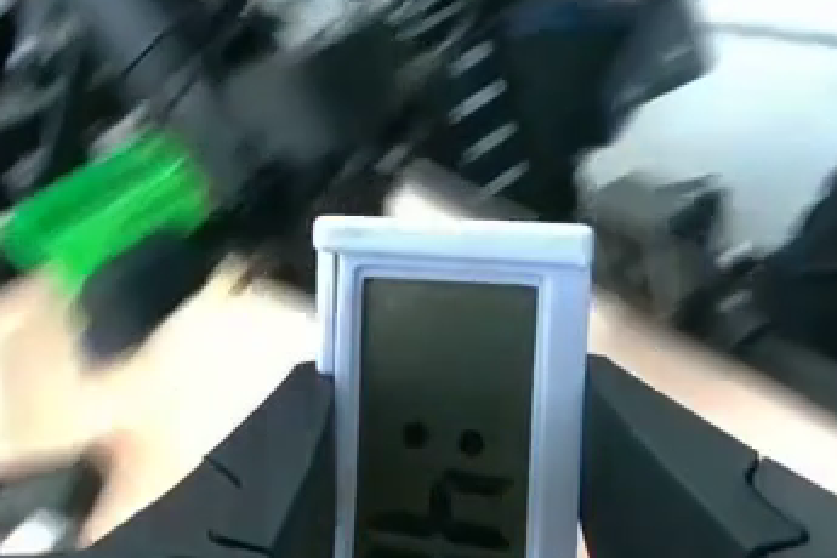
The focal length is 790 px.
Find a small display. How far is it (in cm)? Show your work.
Location: (445, 377)
Edges: (357, 462), (526, 469)
Size in the image = √((526 − 357)² + (469 − 462)²) = 169 px
Actual size ≈ 2.0 cm
Depth = focal length × actual size ÷ size in the image = 790 × 2.0 ÷ 169 = 9.3 cm
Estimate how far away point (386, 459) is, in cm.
9.6
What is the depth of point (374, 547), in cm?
9.6
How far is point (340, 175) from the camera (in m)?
0.290
